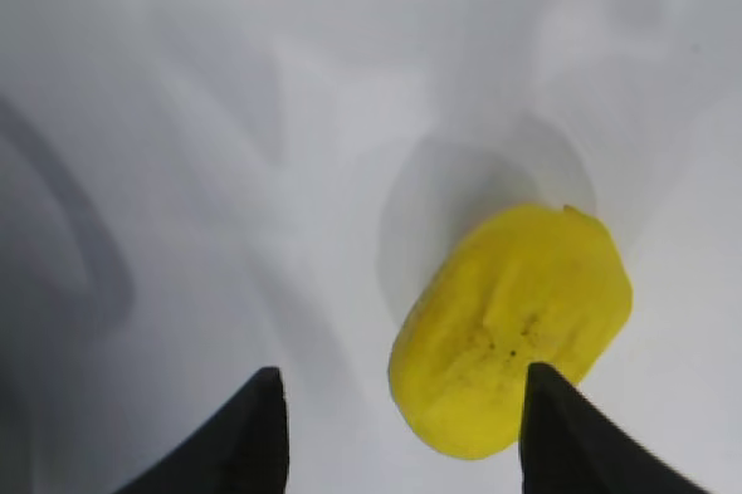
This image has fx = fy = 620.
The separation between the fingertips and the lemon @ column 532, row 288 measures 42 millimetres.
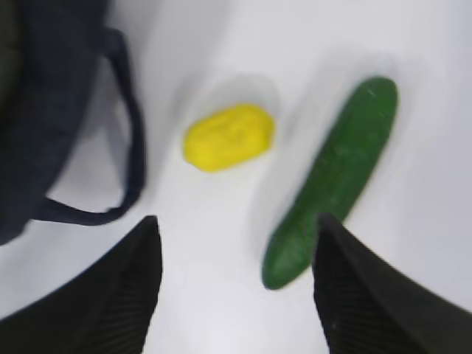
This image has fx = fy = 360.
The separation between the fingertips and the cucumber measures 143 millimetres.
